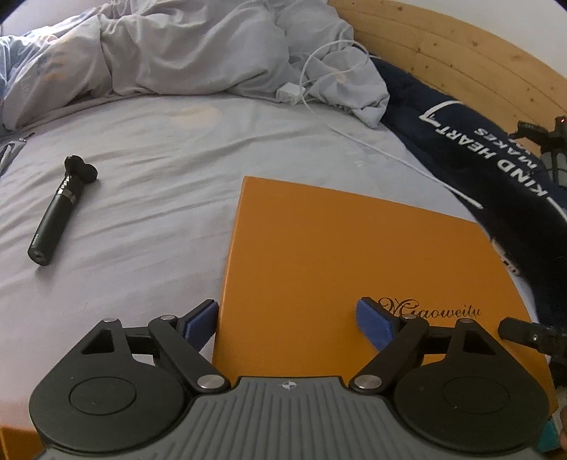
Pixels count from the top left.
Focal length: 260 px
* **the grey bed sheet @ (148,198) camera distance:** 26.4 cm
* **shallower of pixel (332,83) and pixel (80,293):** pixel (80,293)
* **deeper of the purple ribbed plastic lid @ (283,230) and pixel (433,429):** not visible
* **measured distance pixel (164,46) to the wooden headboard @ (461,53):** 79.8 cm
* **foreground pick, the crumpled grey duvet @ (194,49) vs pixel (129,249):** pixel (129,249)
